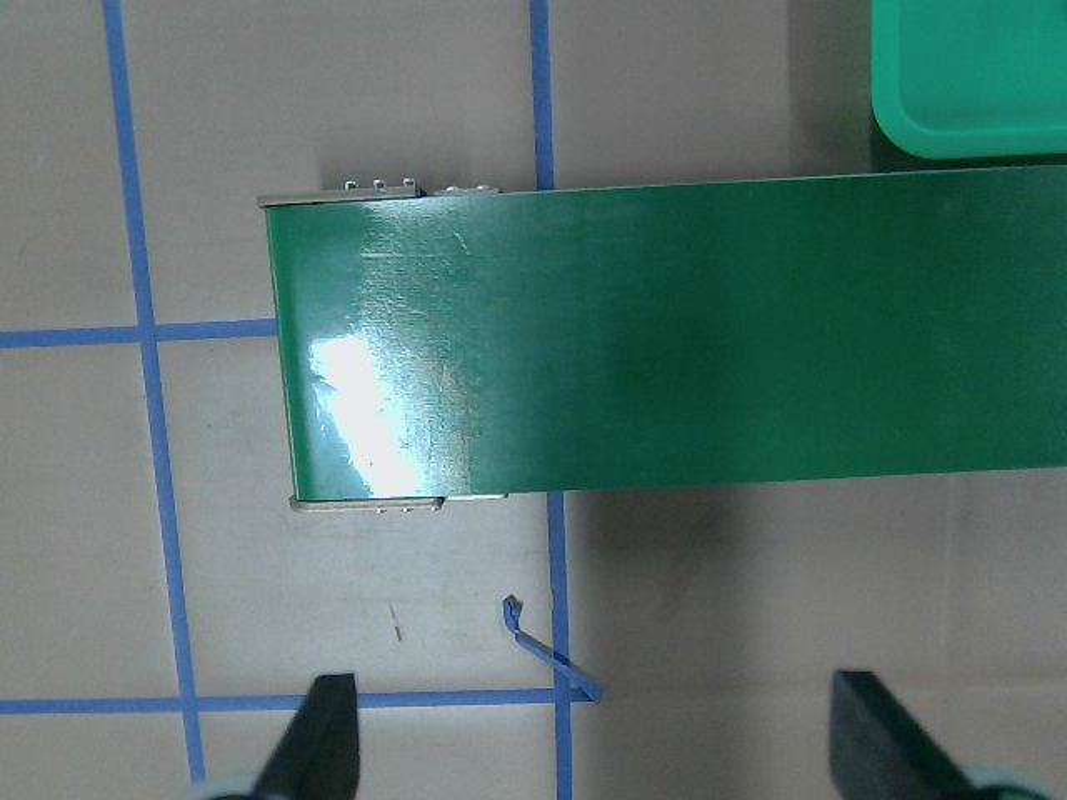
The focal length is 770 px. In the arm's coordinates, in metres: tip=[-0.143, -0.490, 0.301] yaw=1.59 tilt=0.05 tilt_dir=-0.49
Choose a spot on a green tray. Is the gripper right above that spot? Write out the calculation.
Green tray: pixel (969, 74)
Where the gripper would land: (574, 447)
Gap right in the picture ~ 0.222 m
Gap up in the picture ~ 0.197 m
Picture right, in the arm's axes = (cos(yaw), sin(yaw)) = (cos(1.59), sin(1.59)) = (-0.019, 1.000)
Picture up, in the arm's axes = (-sin(yaw), cos(yaw)) = (-1.000, -0.019)
Move = gap right * picture right + gap up * picture up = 0.222 * (-0.019, 1.000) + 0.197 * (-1.000, -0.019) = (-0.201, 0.218) m
New position = tip + move = (-0.143, -0.490) + (-0.201, 0.218) = (-0.344, -0.272) m
Distance to move = sqrt((-0.201)**2 + 0.218**2) = 0.297 m
Lined up (within 0.02 m)? 0.297 >= 0.02, so no
